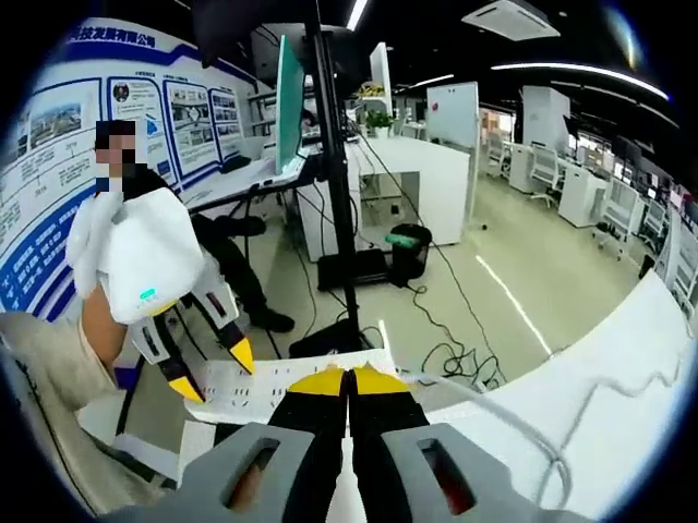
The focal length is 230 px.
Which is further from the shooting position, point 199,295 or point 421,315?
point 421,315

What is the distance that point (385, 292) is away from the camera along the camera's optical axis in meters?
1.396

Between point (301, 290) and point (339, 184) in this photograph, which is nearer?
point (339, 184)

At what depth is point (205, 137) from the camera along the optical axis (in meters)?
1.995

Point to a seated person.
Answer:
(142, 191)

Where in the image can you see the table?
(567, 403)

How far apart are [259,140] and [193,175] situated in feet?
2.887

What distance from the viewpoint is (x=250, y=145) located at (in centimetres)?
214.0

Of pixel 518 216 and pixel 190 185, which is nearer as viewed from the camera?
pixel 190 185

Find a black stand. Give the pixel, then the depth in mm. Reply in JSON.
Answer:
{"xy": [333, 163], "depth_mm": 493}

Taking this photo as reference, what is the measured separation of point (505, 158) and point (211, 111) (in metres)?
4.631

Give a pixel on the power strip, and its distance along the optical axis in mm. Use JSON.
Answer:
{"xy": [278, 387], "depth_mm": 192}

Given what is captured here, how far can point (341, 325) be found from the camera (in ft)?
3.684

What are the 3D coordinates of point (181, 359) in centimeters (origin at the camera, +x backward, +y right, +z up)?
(-15.1, -14.8, -8.4)

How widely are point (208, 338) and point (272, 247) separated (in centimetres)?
103.5

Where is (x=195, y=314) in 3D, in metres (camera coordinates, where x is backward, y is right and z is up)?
(-1.343, -1.082, -0.353)

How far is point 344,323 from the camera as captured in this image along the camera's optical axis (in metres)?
1.133

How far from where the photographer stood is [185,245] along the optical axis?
0.358ft

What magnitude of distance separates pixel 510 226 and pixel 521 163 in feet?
5.521

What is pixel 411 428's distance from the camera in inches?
2.13

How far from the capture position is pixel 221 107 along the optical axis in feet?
7.520
